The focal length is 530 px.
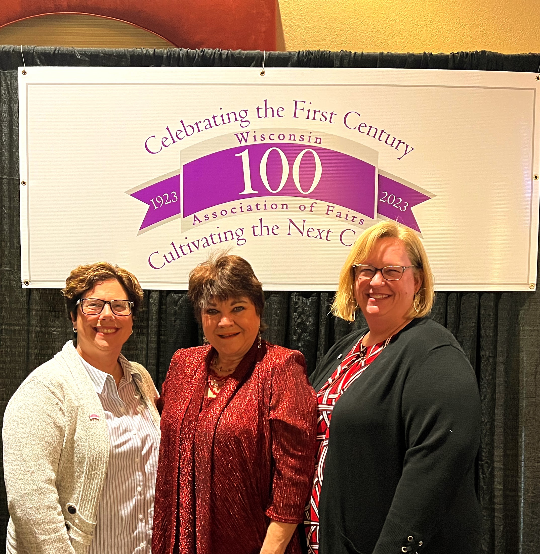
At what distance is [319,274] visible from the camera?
85.8 inches

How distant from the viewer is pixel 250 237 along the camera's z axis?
2172 millimetres

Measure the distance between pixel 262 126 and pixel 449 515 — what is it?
1.55 meters

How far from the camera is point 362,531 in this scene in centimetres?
136

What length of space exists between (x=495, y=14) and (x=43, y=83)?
1965 mm

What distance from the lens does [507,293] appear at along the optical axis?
2217mm

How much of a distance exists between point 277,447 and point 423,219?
3.98 feet

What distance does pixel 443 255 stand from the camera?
85.9 inches

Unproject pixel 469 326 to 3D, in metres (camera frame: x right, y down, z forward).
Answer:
(0.84, 0.21, 2.21)

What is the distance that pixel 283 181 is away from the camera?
217 centimetres

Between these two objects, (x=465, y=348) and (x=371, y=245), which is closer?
(x=371, y=245)

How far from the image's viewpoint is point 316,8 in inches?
90.8

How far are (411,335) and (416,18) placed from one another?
161 centimetres

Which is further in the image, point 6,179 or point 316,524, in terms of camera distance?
point 6,179

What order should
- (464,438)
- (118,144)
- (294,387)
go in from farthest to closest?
(118,144)
(294,387)
(464,438)

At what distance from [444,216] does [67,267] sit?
5.17 feet

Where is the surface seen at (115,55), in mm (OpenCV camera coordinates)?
(-636, -910, 2158)

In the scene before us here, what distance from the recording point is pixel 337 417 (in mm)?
1363

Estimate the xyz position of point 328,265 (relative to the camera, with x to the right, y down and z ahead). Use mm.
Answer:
(241, -47, 2180)

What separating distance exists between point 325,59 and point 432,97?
47 centimetres

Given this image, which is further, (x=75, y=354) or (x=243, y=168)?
(x=243, y=168)

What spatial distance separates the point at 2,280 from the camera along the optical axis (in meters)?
2.21

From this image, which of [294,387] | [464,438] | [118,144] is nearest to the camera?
[464,438]
